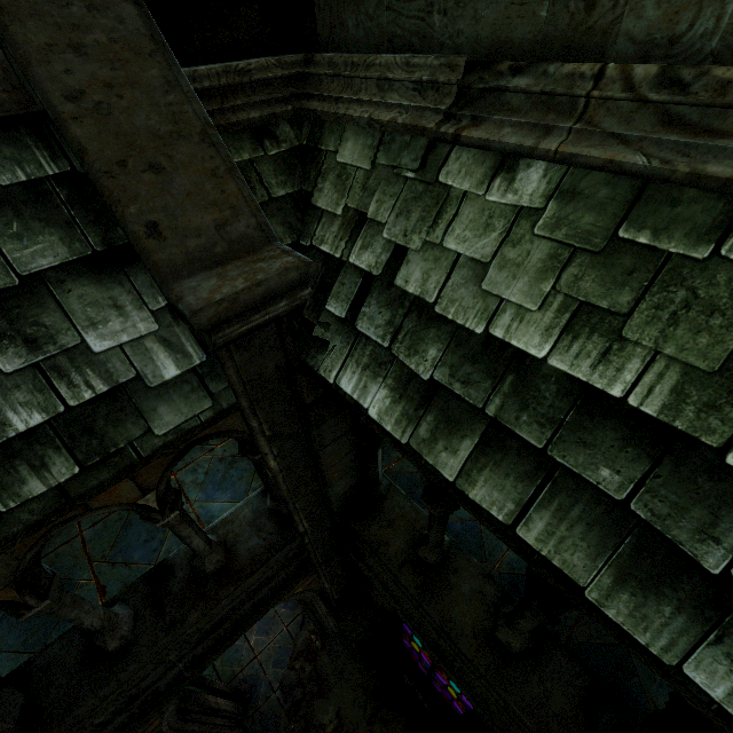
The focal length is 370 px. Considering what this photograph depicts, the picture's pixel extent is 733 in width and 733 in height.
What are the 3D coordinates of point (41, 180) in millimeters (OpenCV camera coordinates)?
(-1917, -1099, 2164)

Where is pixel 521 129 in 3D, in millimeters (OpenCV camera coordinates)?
(819, -1248, 1934)

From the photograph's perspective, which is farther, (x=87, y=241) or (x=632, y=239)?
(x=87, y=241)

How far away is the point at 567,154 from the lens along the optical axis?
176cm

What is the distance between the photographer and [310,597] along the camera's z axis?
632 centimetres

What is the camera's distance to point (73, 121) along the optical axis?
69.2 inches

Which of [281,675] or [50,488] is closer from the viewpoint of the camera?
[50,488]

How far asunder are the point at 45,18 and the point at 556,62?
98.1 inches

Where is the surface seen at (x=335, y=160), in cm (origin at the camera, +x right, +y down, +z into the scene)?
(-24, -155, 277)

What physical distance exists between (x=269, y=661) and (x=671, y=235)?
10.5 m

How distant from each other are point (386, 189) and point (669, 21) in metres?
1.47

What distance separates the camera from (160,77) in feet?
6.44

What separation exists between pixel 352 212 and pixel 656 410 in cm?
215

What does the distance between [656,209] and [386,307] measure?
1.38 m

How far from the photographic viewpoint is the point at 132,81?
1895 mm

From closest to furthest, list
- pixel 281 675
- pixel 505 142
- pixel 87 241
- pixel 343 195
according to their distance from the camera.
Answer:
pixel 505 142, pixel 87 241, pixel 343 195, pixel 281 675

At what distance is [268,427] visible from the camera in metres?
2.88

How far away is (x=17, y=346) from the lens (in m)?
2.05

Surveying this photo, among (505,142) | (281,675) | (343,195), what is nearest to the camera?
(505,142)

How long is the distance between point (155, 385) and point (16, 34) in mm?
1795

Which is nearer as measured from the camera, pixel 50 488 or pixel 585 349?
pixel 585 349

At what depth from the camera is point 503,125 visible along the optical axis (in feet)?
6.54

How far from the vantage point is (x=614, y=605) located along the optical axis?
150cm
